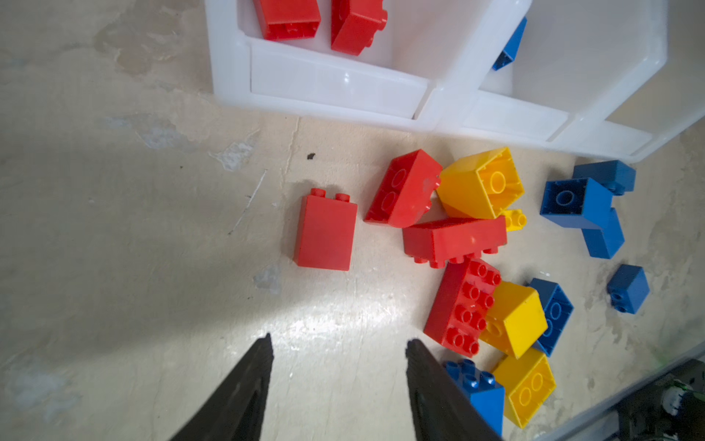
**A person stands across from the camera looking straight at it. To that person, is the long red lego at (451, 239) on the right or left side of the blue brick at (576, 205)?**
right

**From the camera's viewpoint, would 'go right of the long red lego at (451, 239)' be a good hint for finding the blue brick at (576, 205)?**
yes

